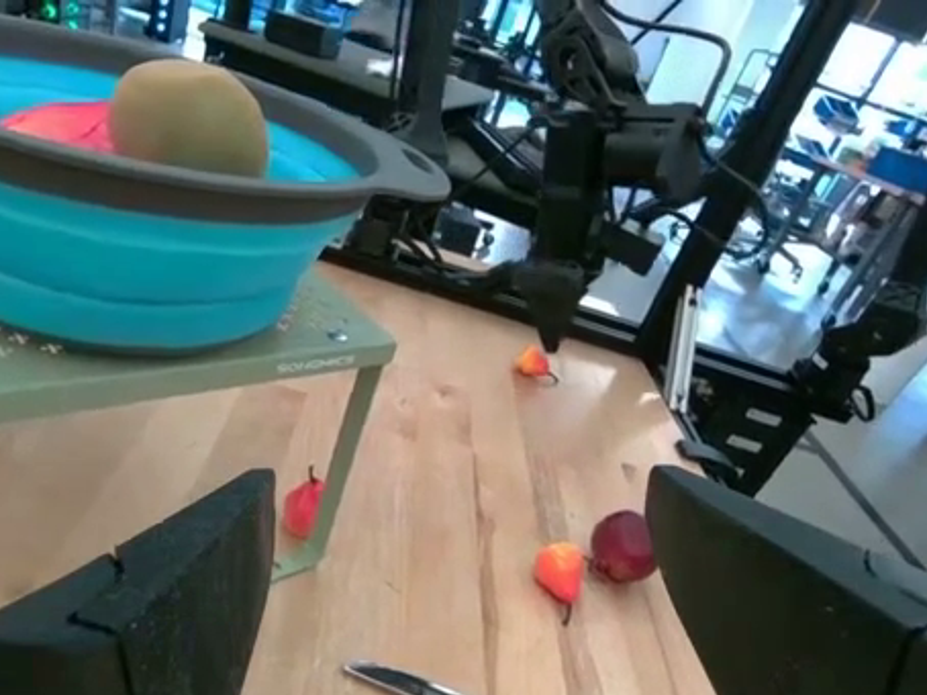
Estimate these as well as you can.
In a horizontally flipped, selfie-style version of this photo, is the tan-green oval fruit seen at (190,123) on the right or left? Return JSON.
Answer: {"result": "right"}
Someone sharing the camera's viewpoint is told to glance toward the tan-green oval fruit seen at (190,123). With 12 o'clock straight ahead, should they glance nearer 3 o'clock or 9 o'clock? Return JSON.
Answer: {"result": "9 o'clock"}
